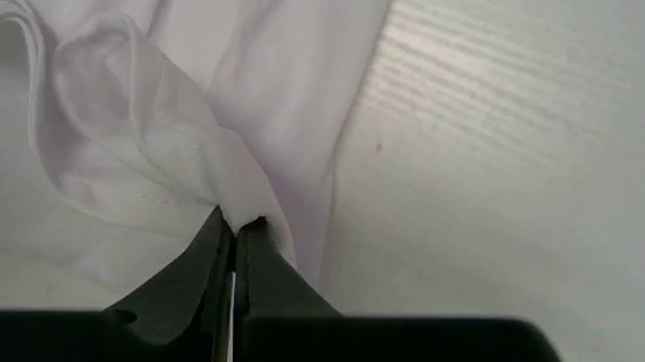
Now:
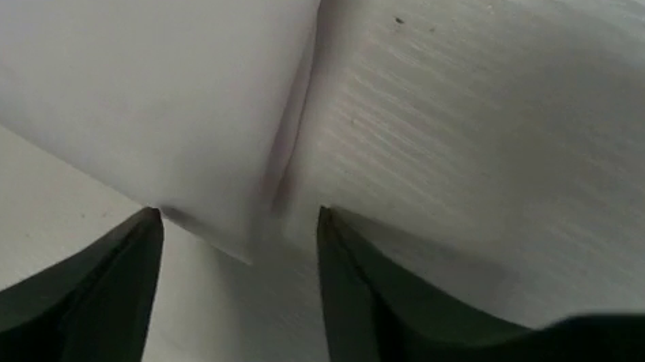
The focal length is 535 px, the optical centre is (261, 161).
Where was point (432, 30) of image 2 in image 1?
[395, 149]
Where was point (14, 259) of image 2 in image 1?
hidden
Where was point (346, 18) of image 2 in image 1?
[348, 143]
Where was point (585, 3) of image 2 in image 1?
[465, 135]
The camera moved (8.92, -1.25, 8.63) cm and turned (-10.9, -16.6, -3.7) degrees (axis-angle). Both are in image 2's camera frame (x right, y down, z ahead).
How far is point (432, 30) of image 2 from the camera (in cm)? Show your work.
Match in image 1: (395, 149)
Lens distortion: small
Corrected for the turn = (395, 149) rotated by (10.9, 16.6, 3.7) degrees = (588, 52)
Parallax in x = 588 - 432 = 156 px
Pixels from centre = 588 - 261 = 327 px
Depth = (focal length * move right - pixels from centre * move ahead) / parallax = (535 * 8.92 - 327 * 8.63) / 156 = (4772.2 - 2822.01) / 156 = 1950.19 / 156 = 12.5 cm
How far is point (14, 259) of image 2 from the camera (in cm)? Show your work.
Match in image 1: hidden, so can't triangulate
Depth: about 22.5 cm
